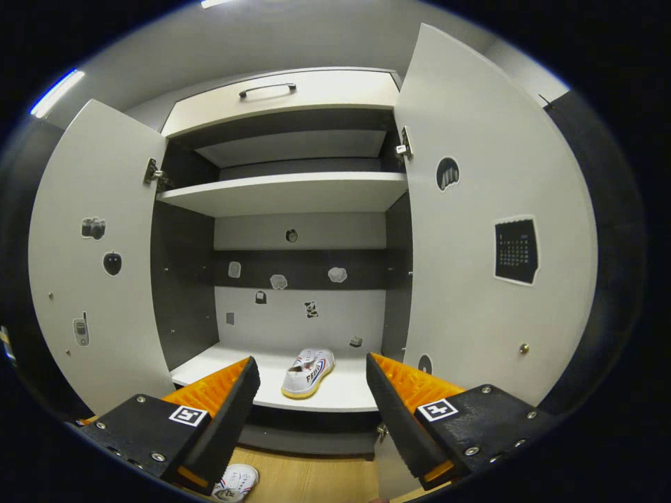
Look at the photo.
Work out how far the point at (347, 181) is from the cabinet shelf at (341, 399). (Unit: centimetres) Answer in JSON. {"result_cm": 46.0}
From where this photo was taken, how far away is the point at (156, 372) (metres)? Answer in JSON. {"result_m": 0.285}
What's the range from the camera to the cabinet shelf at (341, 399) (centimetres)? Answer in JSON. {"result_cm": 34.7}
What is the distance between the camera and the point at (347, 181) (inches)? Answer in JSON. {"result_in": 13.9}
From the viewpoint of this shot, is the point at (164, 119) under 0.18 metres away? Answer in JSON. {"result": false}
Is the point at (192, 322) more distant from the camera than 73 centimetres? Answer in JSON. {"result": false}
